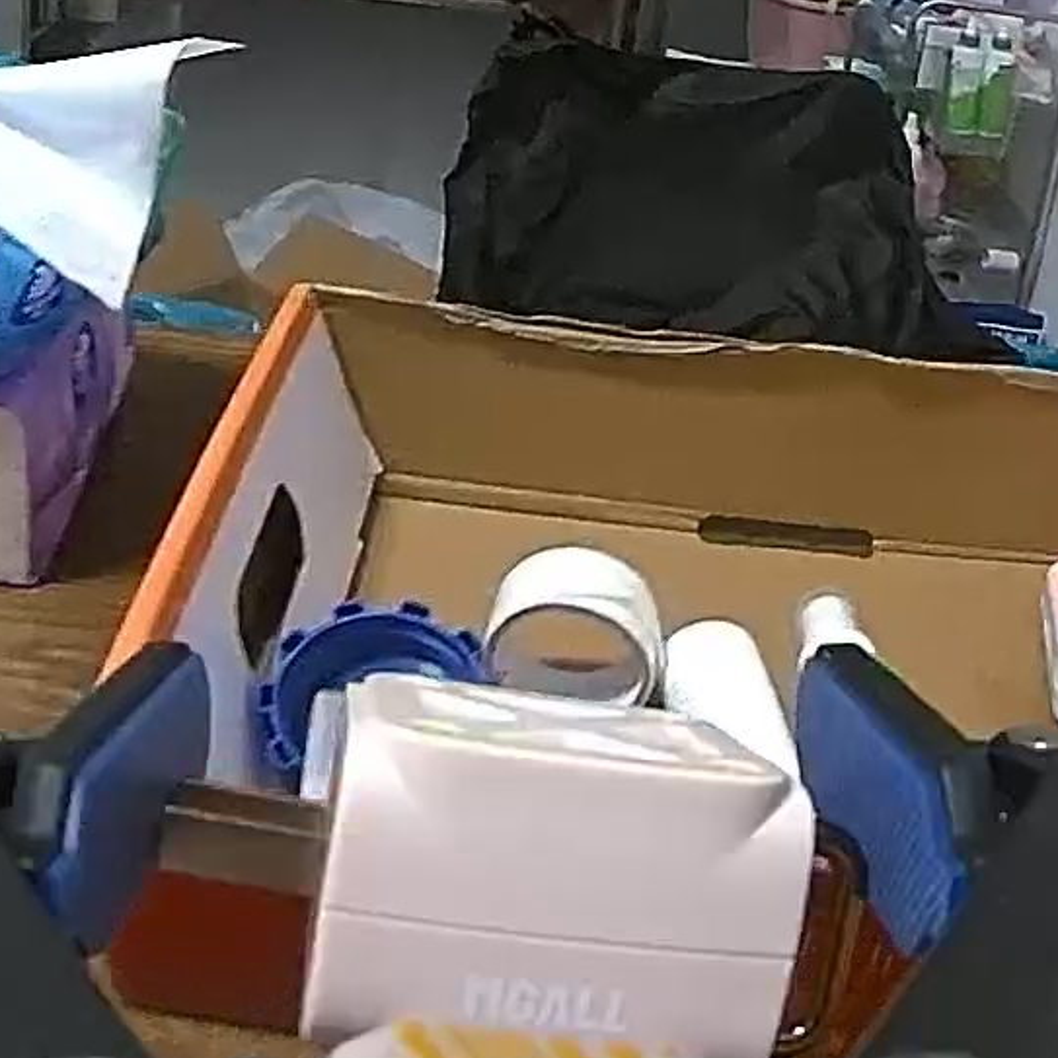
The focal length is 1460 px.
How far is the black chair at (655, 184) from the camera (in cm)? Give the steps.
True size ≈ 48.9 cm
Opposite edges: (453, 164), (914, 211)
Size in pixels = √((914 - 453)² + (211 - 164)²) = 463 px
Distance = focal length × true size / size in pixels = 1460 × 48.9 / 463 = 154.2 cm
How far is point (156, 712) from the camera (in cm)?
12.2
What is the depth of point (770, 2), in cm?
266.0
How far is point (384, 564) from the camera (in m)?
0.434
